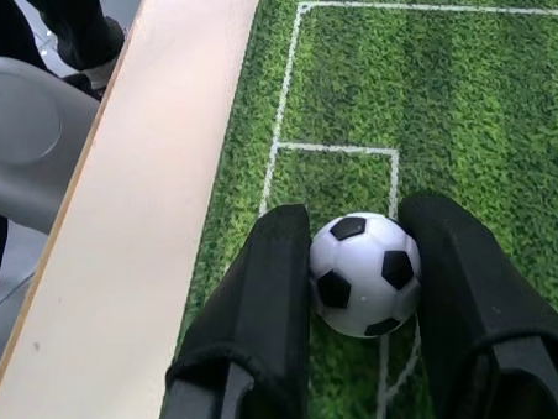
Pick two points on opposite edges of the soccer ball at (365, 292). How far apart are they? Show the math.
Real span ≈ 2.1 cm
Edge pixels: (365, 213), (365, 338)
Span in pixels = 338 − 213 = 125 px
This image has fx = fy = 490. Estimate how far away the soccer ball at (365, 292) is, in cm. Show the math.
Distance = focal length × real span ÷ span in pixels = 490 × 2.1 ÷ 125 = 8.2 cm
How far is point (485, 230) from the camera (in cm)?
7.8
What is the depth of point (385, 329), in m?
0.082
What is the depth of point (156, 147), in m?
0.121
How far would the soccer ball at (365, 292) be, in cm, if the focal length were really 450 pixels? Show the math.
Distance = focal length × real span ÷ span in pixels = 450 × 2.1 ÷ 125 = 7.6 cm
